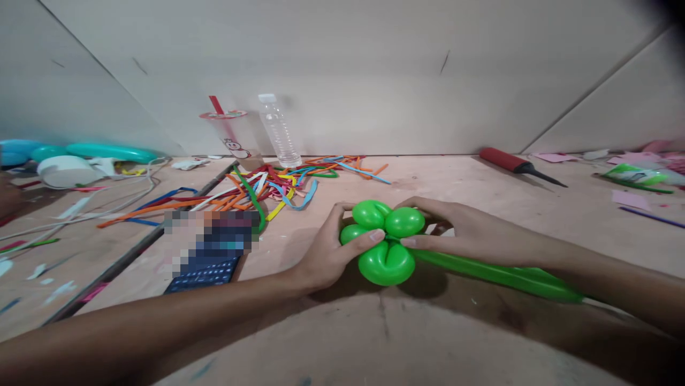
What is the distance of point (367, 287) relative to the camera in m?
0.23

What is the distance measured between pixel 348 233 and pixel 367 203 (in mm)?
54

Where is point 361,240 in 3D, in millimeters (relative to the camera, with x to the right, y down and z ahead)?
(11, 68, 179)

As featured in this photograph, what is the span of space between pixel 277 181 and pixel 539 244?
17.52 inches

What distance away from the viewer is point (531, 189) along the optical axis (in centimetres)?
42.6

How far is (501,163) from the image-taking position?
511 millimetres

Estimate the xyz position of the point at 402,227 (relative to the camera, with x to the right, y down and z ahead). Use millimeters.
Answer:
(57, 55, 194)

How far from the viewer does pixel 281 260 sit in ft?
0.86

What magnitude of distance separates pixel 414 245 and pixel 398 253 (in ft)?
0.07

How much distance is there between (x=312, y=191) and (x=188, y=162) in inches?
15.90

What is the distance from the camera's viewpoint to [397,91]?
2.135ft

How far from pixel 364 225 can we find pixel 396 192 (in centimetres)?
22.1

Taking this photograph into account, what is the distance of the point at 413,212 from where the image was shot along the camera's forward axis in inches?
7.95

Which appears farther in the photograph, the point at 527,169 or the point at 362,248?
the point at 527,169

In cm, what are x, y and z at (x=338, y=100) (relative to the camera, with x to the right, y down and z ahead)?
(-4.5, -44.9, 64.6)

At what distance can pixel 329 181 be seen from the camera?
1.450ft

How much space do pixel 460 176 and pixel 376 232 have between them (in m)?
0.41

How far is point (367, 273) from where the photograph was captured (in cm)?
17.5

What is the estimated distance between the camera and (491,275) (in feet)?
0.67
